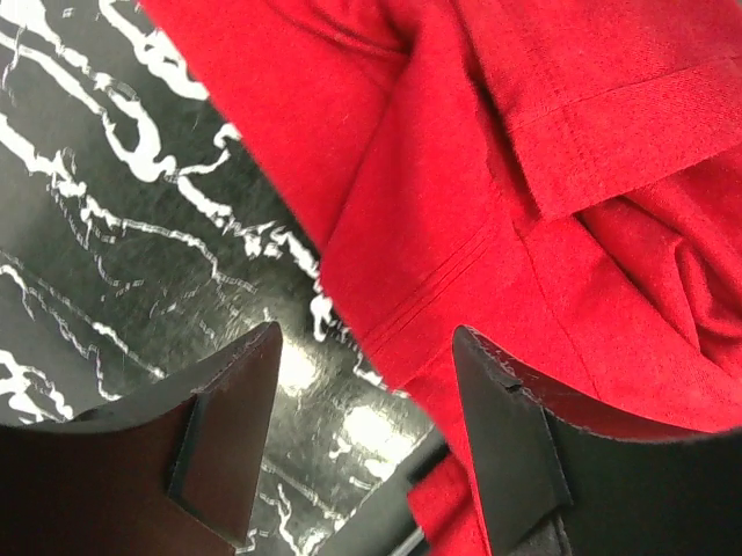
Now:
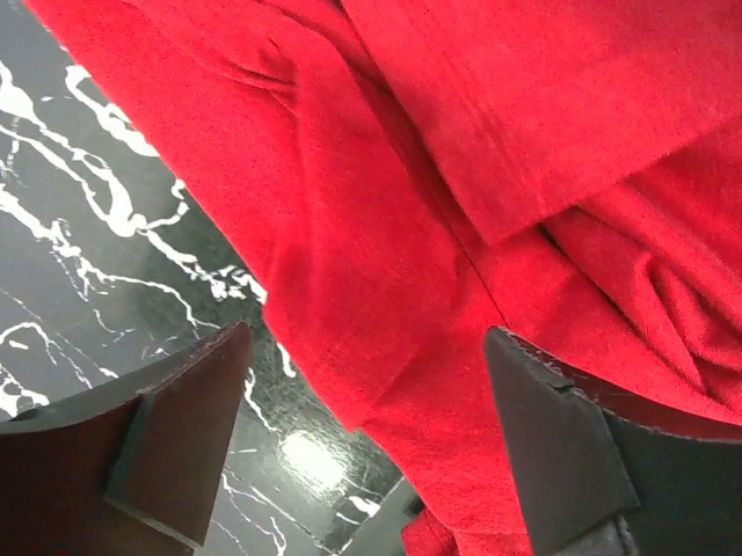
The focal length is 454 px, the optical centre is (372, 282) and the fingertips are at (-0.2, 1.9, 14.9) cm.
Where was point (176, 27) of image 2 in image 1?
out of view
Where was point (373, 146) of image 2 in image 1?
[461, 122]
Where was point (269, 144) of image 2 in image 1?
[344, 103]
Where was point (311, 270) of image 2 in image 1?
[378, 233]
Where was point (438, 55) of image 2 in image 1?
[530, 46]
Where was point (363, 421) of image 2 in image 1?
[408, 380]
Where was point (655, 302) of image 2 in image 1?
[677, 280]
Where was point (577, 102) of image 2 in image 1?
[639, 107]
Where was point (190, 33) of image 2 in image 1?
out of view
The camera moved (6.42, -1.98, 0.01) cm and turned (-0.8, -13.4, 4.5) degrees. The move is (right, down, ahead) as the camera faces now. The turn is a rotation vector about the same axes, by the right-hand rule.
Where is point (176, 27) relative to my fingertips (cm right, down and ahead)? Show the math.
Same point in image 1: out of view, so can't triangulate
Depth: about 16.8 cm
Right of the camera: about -7.4 cm
Down from the camera: about -9.6 cm
Offset = (right, down, depth) - fingertips = (-7.4, -9.6, 16.8) - (-0.2, 1.9, 14.9) = (-7.2, -11.5, 1.9) cm
Would the fingertips close on that exact spot? no
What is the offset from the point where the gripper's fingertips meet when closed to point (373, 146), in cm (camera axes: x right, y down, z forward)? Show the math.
Same point in image 1: (461, 122)
Lens distortion: small
With the camera's turn undone = (461, 122) rotated by (0.8, 13.4, -4.5) degrees = (565, 91)
Disparity in x = 565 - 373 = 192 px
Pixels from centre = 565 - 372 = 193 px
Depth = (focal length * move right - pixels from centre * move ahead) / disparity = (454 * 6.42 - 193 * 0.01) / 192 = (2914.68 - 1.93) / 192 = 2912.75 / 192 = 15.2 cm
Right of the camera = (x - centre x) * depth / focal length = (373 - 372) * 15.2 / 454 = 0.0 cm
Down from the camera = (y - centre y) * depth / focal length = (146 - 282) * 15.2 / 454 = -4.6 cm
Offset = (right, down, depth) - fingertips = (0.0, -4.6, 15.2) - (-0.2, 1.9, 14.9) = (0.2, -6.5, 0.3) cm
Would the fingertips close on that exact spot? no
